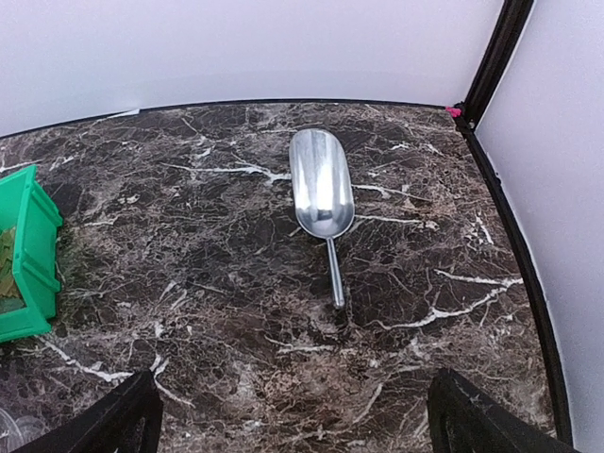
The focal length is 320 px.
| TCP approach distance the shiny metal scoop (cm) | 21.5 |
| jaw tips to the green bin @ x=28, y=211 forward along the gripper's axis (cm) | 17.6 |
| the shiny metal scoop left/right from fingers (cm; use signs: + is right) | 2.7 |
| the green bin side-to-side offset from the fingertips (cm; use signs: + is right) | -27.4 |
